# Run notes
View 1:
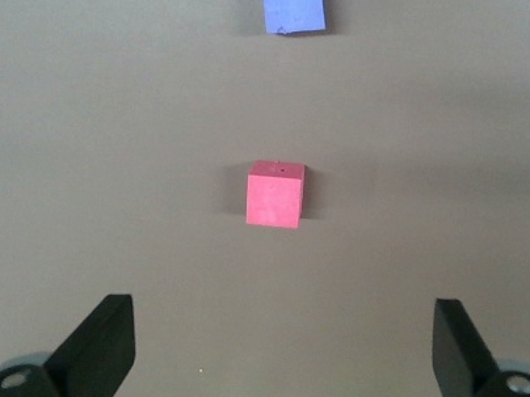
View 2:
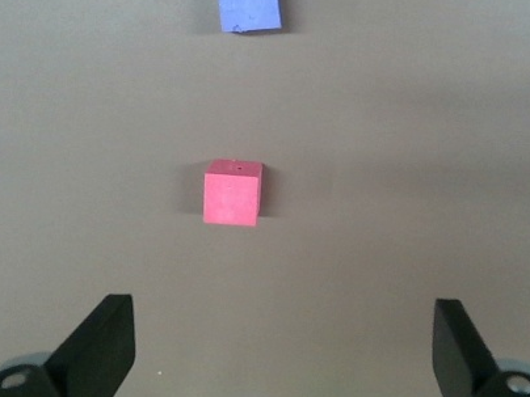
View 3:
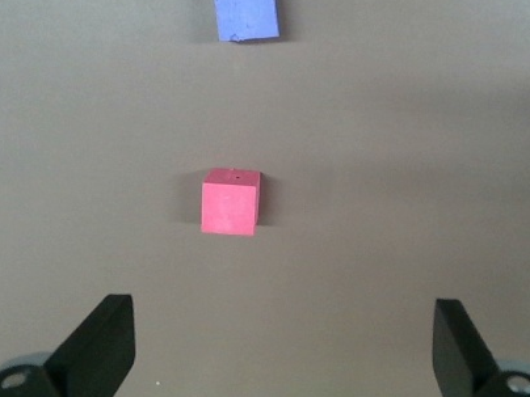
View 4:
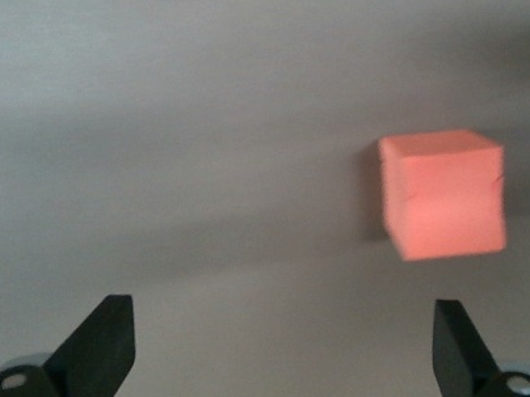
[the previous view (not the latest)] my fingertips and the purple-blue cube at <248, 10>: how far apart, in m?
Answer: Around 0.417 m
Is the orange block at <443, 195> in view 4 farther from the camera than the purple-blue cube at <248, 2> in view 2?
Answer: No
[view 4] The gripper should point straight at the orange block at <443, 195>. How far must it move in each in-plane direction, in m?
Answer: Right: 0.082 m, up: 0.018 m
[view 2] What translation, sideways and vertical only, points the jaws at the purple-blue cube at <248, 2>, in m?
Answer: Left: 0.061 m, up: 0.169 m
